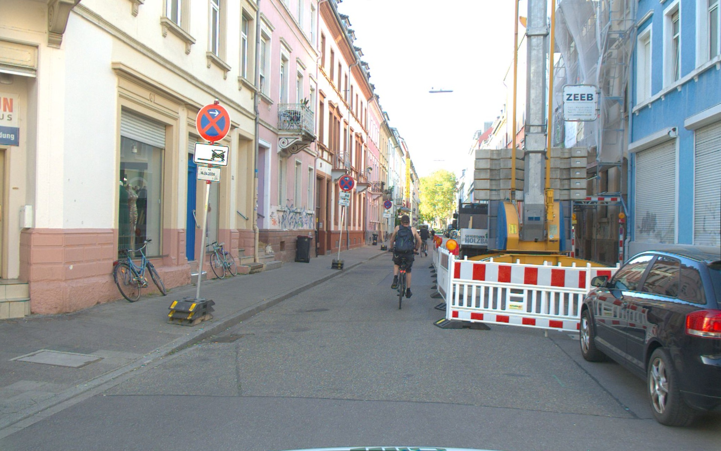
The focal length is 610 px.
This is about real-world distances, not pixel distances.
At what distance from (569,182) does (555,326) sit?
9.49 metres

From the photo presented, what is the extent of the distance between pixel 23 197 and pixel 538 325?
8378 millimetres

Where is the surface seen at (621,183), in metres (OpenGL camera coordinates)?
(8.80, 1.25, -20.90)

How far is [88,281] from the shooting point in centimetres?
991

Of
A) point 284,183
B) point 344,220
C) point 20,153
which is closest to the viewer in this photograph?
point 20,153

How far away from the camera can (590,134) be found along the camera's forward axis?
2069cm

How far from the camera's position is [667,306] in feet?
17.3

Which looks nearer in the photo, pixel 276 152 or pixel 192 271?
pixel 192 271

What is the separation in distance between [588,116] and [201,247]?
12678 mm

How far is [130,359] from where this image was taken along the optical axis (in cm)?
732

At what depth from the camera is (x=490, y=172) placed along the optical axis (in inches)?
708

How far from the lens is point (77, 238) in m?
9.68

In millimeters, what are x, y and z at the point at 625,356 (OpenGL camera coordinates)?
(2661, -1313, -6217)

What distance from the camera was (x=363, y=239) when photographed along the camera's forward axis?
4870 centimetres

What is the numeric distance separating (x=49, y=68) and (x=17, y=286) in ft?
10.4

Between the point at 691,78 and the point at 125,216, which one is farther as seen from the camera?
the point at 691,78

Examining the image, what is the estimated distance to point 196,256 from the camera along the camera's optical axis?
49.8 ft

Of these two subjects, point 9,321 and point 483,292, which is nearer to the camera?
point 9,321

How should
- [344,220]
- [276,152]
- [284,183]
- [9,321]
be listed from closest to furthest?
[9,321], [276,152], [284,183], [344,220]

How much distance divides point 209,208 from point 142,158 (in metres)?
3.53

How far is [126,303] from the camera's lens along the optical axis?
1051 cm

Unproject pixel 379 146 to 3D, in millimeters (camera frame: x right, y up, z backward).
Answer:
(1332, 7084, -60167)

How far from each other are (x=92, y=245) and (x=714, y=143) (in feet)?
42.7
